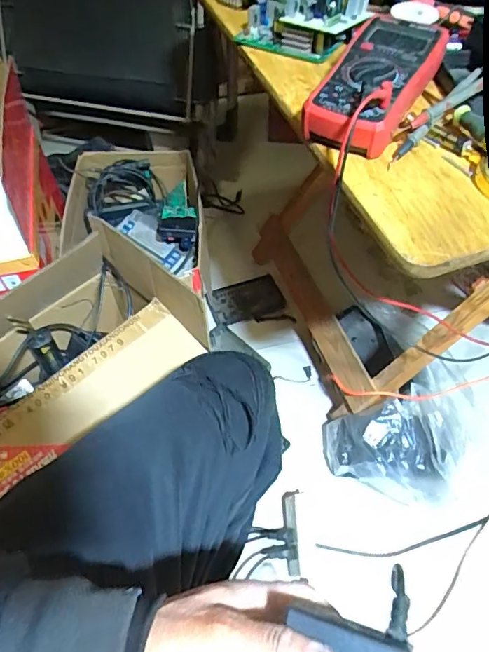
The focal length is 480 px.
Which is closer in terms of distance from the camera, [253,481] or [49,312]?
[253,481]

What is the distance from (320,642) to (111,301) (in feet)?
2.357

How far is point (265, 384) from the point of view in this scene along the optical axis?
1.666 ft

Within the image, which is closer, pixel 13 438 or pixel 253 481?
pixel 253 481

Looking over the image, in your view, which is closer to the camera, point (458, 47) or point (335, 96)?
point (335, 96)

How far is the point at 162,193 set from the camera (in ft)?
3.746

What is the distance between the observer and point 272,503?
0.846 metres

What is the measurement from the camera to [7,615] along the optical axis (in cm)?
26.0

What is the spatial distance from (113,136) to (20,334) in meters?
0.773

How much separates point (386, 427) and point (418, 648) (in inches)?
12.18

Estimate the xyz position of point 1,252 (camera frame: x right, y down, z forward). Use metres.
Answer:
(-0.383, -0.116, 0.755)

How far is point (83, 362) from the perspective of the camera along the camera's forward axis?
614mm

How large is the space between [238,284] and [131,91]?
1.581ft

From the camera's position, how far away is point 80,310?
28.72 inches

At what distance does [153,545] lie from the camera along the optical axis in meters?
0.390

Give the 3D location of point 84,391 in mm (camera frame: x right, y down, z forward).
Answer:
(-201, 82, 602)

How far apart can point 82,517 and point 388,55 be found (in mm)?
517

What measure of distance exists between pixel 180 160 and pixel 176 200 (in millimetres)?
92

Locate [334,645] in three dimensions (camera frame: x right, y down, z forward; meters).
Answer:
(0.048, 0.169, 0.253)

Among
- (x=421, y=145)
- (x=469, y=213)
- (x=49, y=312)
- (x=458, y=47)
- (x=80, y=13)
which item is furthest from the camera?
(x=80, y=13)

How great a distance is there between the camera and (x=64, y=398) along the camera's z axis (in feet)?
1.950

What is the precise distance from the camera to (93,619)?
0.863ft

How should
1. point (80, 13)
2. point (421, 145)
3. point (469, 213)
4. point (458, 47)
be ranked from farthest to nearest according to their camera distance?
1. point (80, 13)
2. point (458, 47)
3. point (421, 145)
4. point (469, 213)
